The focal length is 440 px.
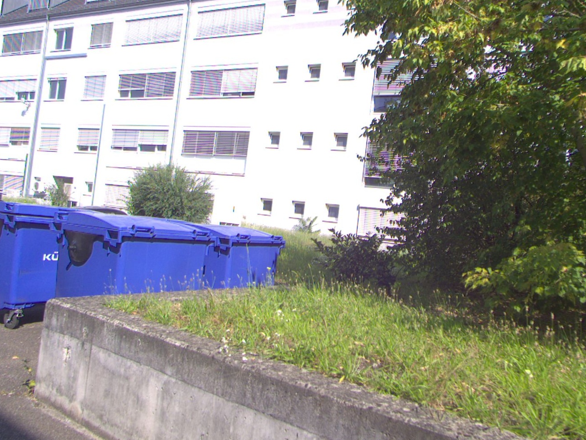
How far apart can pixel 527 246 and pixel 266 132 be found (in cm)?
1750

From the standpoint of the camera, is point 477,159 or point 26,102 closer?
point 477,159

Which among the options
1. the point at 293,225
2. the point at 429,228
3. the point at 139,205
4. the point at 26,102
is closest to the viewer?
the point at 429,228

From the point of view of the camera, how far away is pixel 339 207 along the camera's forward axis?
764 inches

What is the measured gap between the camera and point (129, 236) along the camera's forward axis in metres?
3.76

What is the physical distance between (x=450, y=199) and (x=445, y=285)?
105 inches

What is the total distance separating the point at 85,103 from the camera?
88.9 feet

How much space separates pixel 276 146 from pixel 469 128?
57.1 feet

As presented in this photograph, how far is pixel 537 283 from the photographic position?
3.55 m

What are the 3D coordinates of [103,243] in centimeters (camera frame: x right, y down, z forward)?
(-161, 20, 385)

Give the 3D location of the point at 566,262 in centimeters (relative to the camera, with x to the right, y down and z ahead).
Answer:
(218, 32, 343)

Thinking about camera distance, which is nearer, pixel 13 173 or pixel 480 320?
pixel 480 320

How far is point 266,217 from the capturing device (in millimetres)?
20863

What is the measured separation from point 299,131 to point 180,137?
6994mm

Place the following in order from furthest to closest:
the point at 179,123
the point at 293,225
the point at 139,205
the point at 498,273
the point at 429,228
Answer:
1. the point at 179,123
2. the point at 293,225
3. the point at 139,205
4. the point at 429,228
5. the point at 498,273

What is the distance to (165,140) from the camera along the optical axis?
24.2 m

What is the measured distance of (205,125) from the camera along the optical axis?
2293 centimetres

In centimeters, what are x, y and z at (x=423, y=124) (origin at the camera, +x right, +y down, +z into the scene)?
(136, -95, 456)

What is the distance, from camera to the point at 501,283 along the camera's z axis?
12.7 feet

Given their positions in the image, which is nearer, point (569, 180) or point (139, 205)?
point (569, 180)

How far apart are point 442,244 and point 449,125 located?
2.24 meters

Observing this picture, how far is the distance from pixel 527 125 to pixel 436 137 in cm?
185

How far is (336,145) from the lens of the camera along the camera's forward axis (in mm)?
19790
